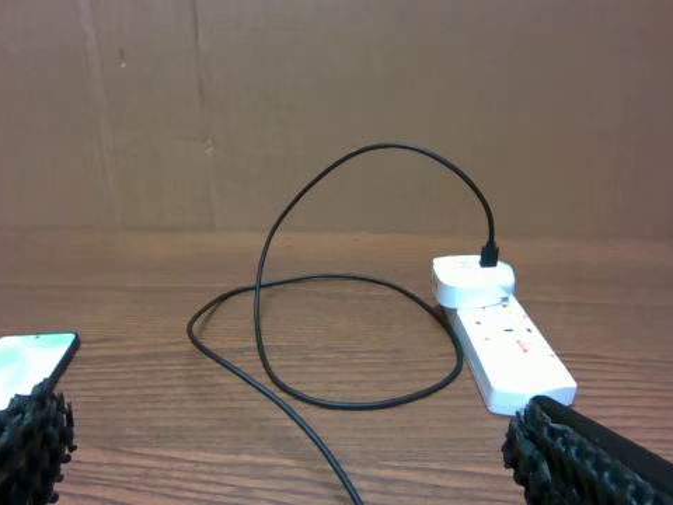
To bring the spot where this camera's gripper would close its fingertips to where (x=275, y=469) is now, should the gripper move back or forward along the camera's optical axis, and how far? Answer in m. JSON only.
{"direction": "forward", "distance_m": 0.196}

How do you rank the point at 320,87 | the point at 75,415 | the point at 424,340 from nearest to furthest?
the point at 75,415 → the point at 424,340 → the point at 320,87

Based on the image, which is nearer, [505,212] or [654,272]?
[654,272]

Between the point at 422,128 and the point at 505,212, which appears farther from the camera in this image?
the point at 505,212

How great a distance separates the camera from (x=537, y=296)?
0.49 meters

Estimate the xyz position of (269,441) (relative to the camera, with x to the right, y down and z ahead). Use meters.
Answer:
(-0.046, 0.129, 0.309)

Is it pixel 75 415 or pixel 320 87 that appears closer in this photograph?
pixel 75 415

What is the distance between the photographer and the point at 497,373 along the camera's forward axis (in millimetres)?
346

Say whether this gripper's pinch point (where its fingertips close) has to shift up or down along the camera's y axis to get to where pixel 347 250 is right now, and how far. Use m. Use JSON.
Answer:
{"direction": "up", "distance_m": 0.037}

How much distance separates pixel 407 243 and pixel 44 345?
0.42 meters

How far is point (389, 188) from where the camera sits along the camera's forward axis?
61.3 cm

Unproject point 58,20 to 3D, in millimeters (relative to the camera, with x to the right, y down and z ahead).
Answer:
(-340, -284, 526)

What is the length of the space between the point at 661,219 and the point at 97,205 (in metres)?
0.77

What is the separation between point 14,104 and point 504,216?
670mm

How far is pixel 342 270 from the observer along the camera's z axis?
0.54 m

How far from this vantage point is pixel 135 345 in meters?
0.40

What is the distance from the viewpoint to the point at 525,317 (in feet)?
1.34

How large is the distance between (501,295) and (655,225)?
358mm

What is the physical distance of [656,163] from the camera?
23.55 inches

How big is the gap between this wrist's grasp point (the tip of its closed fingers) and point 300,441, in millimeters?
236

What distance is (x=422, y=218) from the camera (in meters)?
0.63

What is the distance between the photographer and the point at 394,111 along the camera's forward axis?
1.878 feet

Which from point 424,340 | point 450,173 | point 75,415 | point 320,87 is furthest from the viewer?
point 450,173

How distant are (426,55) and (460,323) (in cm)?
32.6

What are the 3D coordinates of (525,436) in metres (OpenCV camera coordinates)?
(0.039, 0.038, 0.097)

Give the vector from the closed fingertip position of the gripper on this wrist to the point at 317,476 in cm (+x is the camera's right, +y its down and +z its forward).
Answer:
(-0.5, 10.7, 19.2)

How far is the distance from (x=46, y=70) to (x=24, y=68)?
0.03 meters
